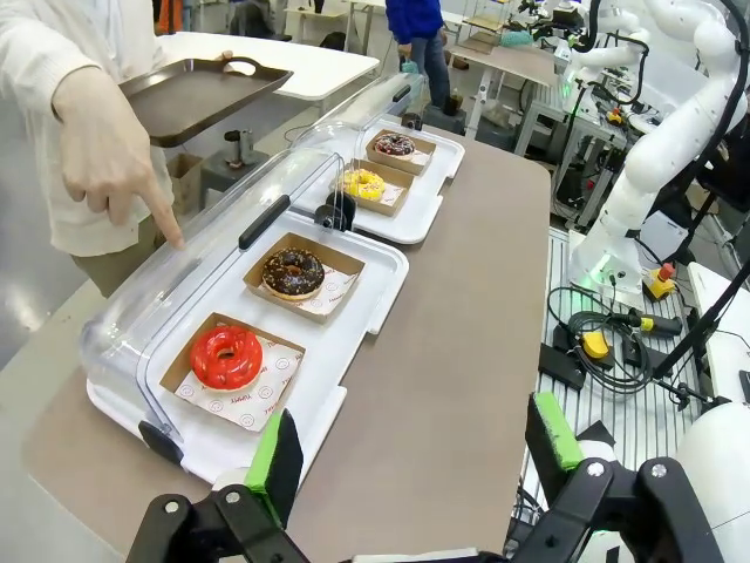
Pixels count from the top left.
<question>In which horizontal direction must the white tray at x=217, y=446 be translated to be centred in the frame?</question>
<answer>right</answer>
<question>Toward the white tray at x=217, y=446: does the brown paper box at x=334, y=258 go closer to the camera or farther from the camera?</question>
<answer>closer</answer>
<question>Along the camera's axes, how far is it from the red-glazed donut at x=227, y=354 to the brown paper box at x=334, y=258 in each of left/right, up/down and forward/back? (in mm) Roughly is fine.</question>
<answer>122 mm to the right, 130 mm up, 158 mm forward</answer>
<question>Is the chocolate donut at x=293, y=272 narrow enough to fit between fingers with a 72 mm opening? (yes/no)</question>
<answer>no</answer>
<question>Up or down in the image: which way must the white tray at x=217, y=446 move to reach the brown paper box at x=334, y=258?</question>
<answer>up</answer>
<question>To drag the white tray at x=217, y=446 across to the chocolate donut at x=293, y=272, does it go up or down in the image?</question>
<answer>up</answer>
